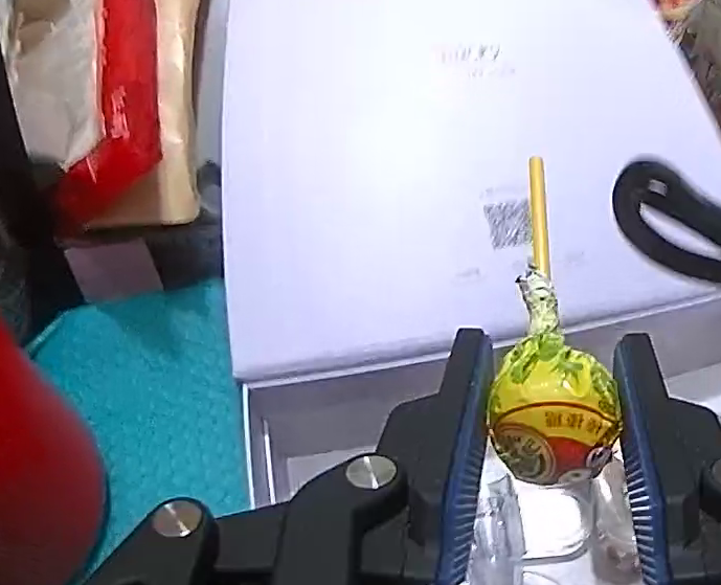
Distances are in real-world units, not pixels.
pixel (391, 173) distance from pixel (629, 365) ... 0.165 m
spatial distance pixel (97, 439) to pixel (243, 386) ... 0.102 m
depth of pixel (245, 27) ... 0.287 m
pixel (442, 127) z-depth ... 0.261 m
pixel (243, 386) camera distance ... 0.226 m
